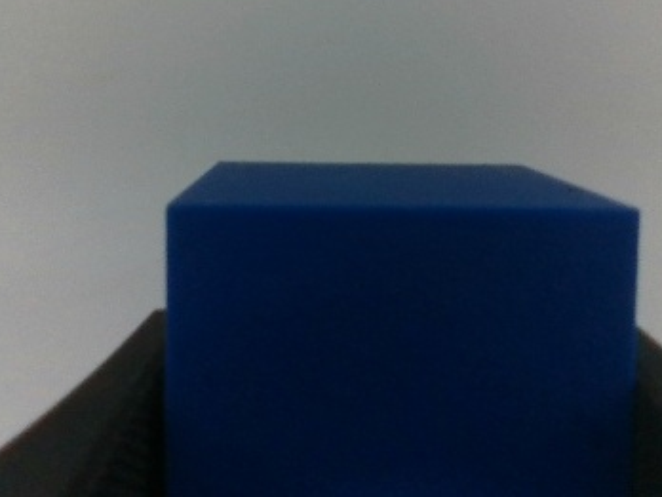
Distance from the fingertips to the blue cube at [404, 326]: 1.0 centimetres.
